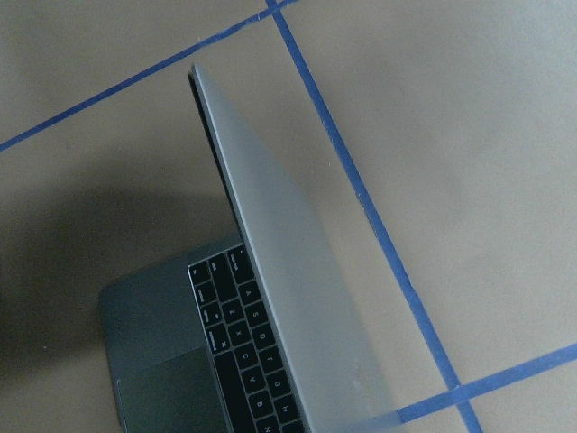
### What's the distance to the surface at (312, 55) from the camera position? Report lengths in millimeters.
414

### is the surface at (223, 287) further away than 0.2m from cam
Yes

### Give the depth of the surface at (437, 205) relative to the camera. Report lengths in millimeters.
345

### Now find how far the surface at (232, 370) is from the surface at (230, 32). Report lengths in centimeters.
33.8

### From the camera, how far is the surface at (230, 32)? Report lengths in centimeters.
44.5

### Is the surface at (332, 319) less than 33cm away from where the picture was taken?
Yes

